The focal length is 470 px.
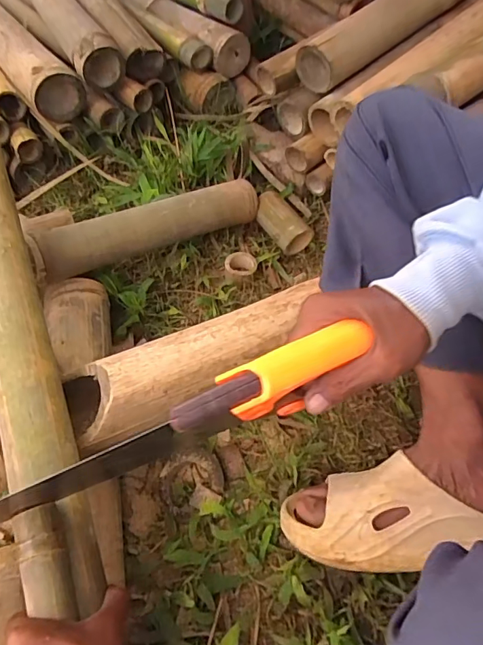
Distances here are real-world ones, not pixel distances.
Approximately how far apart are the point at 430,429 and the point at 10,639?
1.292 ft

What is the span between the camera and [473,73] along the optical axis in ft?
2.01

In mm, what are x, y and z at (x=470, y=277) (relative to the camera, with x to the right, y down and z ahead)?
(156, -34, 337)

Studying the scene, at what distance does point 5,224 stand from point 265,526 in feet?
1.47

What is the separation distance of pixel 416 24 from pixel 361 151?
1.212ft

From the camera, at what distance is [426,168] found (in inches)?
19.14

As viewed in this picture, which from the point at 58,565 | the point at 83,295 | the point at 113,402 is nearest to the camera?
the point at 58,565

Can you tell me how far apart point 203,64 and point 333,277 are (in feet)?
1.92

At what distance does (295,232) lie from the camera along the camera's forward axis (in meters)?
0.72

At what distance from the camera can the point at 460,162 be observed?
485 millimetres

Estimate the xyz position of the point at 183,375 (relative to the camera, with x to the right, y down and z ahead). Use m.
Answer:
(-0.062, 0.051, 0.490)

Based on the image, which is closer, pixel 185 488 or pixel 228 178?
pixel 185 488

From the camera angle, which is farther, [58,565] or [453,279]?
[58,565]

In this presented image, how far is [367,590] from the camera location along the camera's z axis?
1.730 feet

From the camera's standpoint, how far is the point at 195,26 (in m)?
0.90

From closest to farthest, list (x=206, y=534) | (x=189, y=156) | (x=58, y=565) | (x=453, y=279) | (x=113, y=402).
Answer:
(x=453, y=279)
(x=58, y=565)
(x=113, y=402)
(x=206, y=534)
(x=189, y=156)

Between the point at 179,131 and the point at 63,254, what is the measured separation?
40.1cm

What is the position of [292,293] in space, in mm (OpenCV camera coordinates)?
(56, -38, 549)

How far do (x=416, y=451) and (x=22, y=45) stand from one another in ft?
2.89

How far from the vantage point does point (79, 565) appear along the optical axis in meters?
0.39

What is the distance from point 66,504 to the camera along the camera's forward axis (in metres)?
0.41

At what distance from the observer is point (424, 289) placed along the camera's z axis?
0.34 m

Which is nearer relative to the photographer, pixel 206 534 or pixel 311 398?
pixel 311 398
